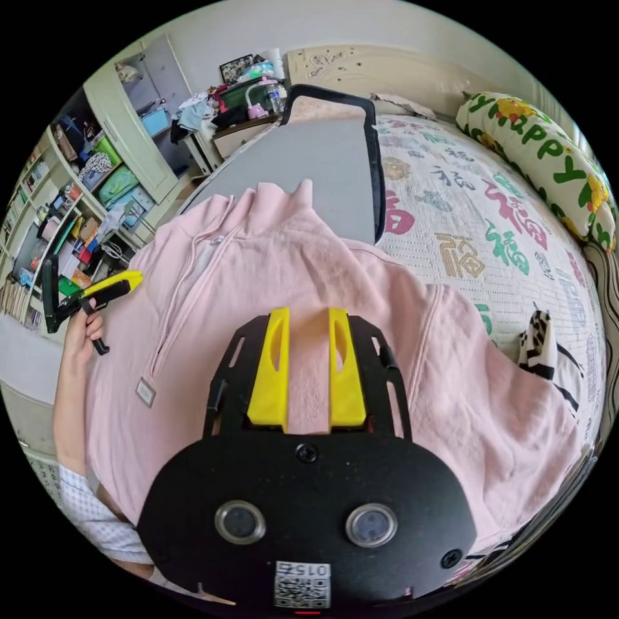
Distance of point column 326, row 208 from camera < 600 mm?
yes
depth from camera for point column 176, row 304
Depth: 233 mm.
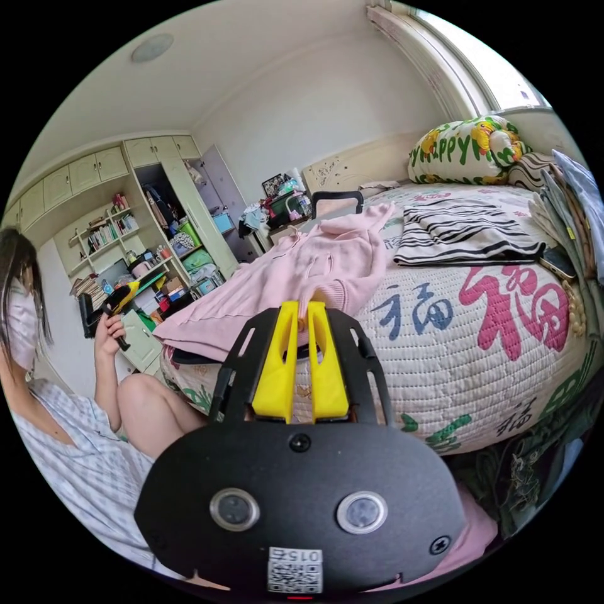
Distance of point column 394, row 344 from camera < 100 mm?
no
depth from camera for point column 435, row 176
Depth: 1047 mm.
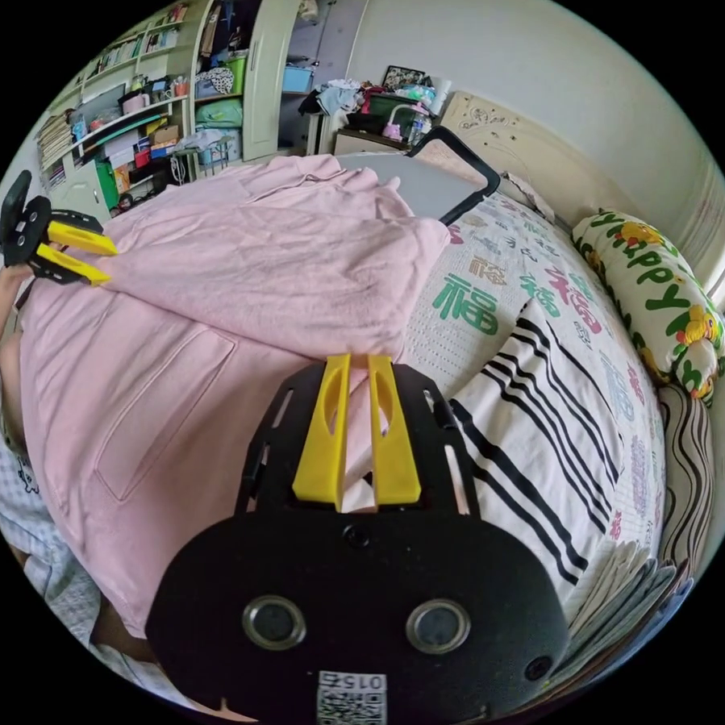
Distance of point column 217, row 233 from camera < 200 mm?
no
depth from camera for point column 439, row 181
Depth: 727 mm.
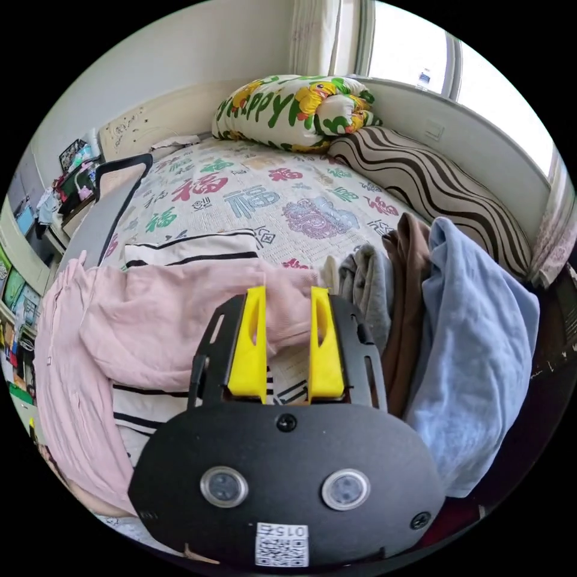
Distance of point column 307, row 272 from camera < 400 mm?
yes
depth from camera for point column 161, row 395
Depth: 207 mm.
